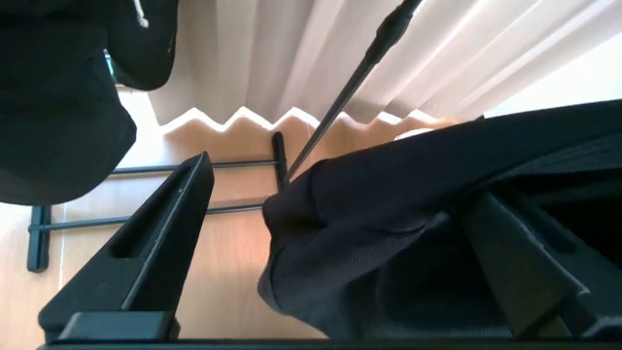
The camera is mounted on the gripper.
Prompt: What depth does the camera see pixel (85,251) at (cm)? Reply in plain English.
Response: Along the camera's viewing axis, pixel (85,251) is 94.8 cm out.

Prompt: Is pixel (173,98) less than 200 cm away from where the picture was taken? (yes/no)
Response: yes

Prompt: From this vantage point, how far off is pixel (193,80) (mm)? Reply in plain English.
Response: The z-distance from the camera to pixel (193,80) is 938 mm.

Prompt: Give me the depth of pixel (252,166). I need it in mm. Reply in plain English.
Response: In camera coordinates, pixel (252,166) has a depth of 1190 mm.

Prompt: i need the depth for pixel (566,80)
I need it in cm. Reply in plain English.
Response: Pixel (566,80) is at a depth of 114.0 cm.

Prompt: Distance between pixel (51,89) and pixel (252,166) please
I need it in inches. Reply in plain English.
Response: From pixel (51,89) to pixel (252,166) it is 36.2 in.

